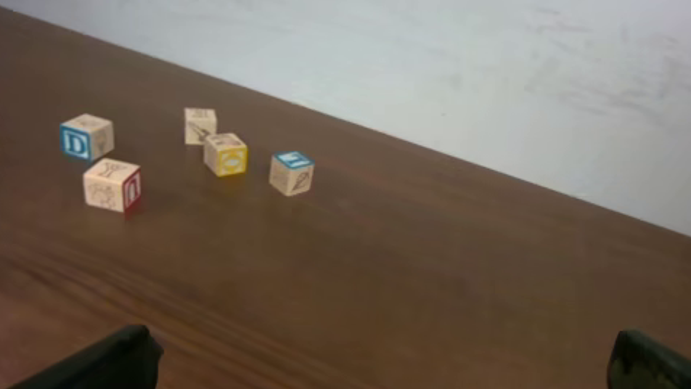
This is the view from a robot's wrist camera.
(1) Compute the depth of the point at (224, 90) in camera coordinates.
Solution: 66.2 cm
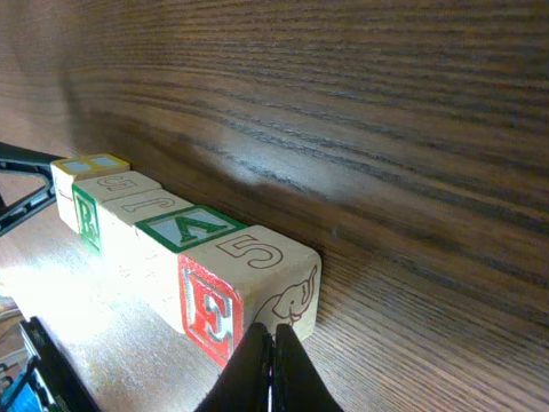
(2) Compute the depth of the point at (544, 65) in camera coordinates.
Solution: 6.4 cm
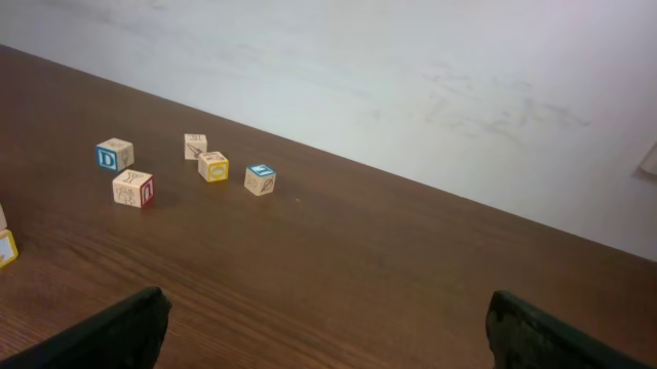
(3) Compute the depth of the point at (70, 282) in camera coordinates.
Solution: 27.8 cm
